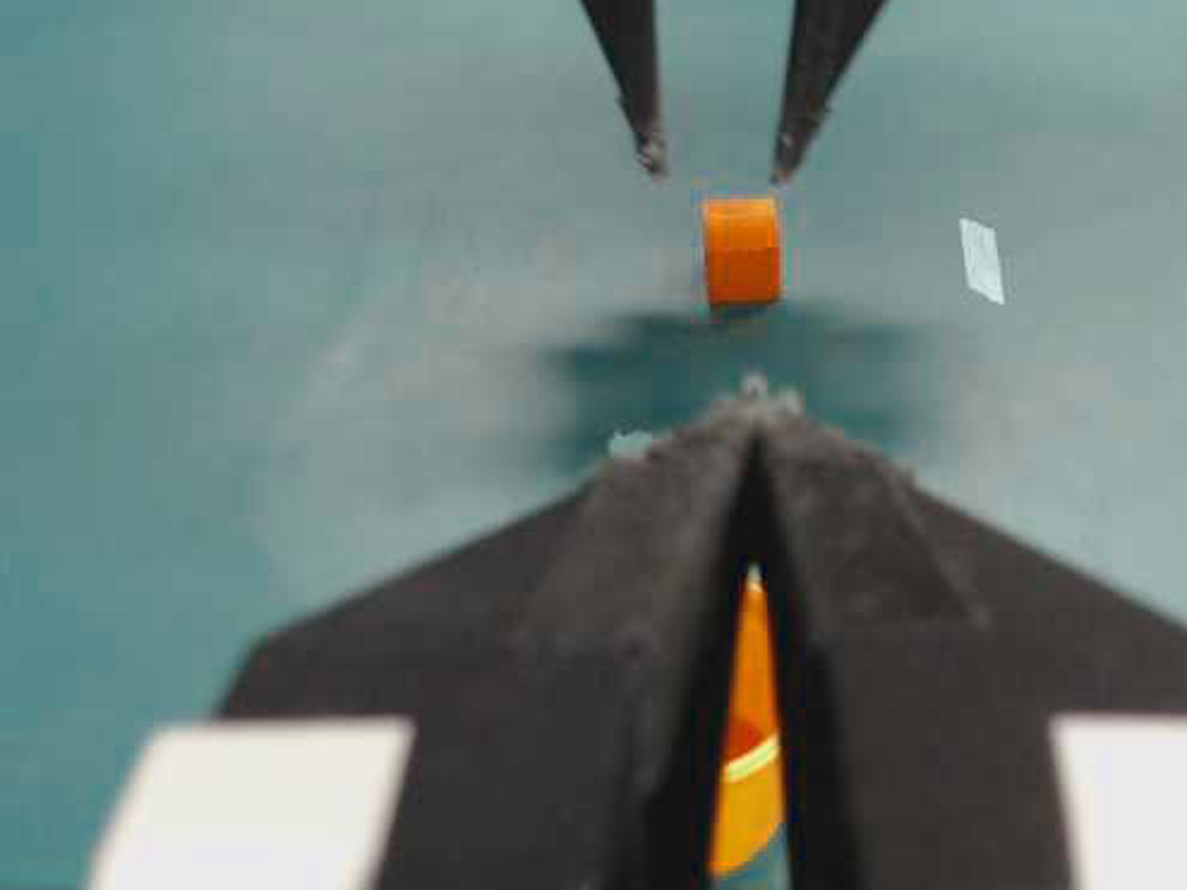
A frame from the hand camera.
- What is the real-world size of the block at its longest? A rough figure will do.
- About 4 cm.
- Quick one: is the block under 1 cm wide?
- No.
